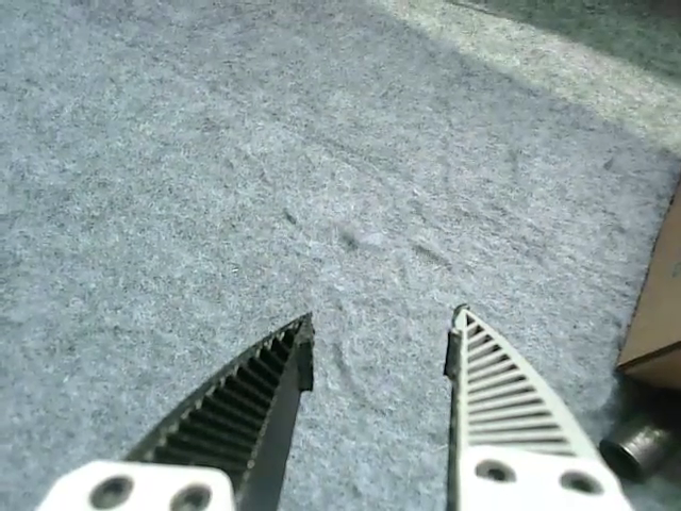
> Is point (601, 283) out past 0.4 metres from the camera? (yes/no)
no
> Depth order question: does the cardboard box at (657, 310) come after point (382, 134) going away from the camera? (yes/no)
no
> From where this photo was taken, how far away is the black sleeve at (638, 446)?
0.165 metres
> Report the depth value at point (662, 353).
0.167 metres
